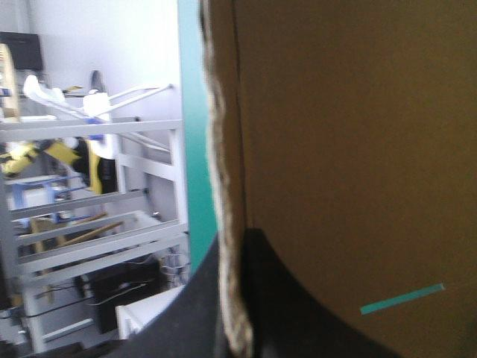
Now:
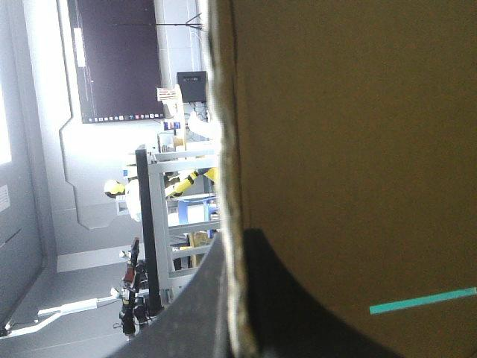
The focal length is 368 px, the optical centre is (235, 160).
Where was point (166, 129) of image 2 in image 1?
out of view
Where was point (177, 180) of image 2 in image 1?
[10, 158]
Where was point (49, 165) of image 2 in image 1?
out of view
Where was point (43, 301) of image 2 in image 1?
out of view
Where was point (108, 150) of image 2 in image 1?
out of view
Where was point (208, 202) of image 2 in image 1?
[49, 185]
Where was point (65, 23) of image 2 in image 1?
out of view
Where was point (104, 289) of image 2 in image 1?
out of view
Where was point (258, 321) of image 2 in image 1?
on the gripper
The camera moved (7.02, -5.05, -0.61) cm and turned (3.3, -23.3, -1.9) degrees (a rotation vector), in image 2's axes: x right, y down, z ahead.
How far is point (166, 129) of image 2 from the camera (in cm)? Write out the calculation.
Same point in image 1: out of view, so can't triangulate
Estimated depth ~ 354.0 cm
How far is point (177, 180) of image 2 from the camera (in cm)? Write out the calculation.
Same point in image 1: (10, 158)
Lens distortion: small
Corrected for the turn = (10, 158) rotated by (-3.3, 23.3, 1.9) degrees = (182, 174)
Parallax in y = 174 - 180 = -6 px, too small to triangulate
Estimated depth ~ 356.6 cm
